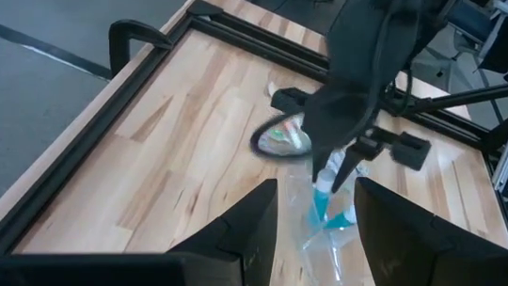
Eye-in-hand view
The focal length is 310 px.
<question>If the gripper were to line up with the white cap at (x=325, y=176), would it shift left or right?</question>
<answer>Right</answer>
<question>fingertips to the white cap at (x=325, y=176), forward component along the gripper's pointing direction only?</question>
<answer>23.0 centimetres</answer>
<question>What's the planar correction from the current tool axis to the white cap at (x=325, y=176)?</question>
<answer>Right 3.0 centimetres and down 11.4 centimetres</answer>
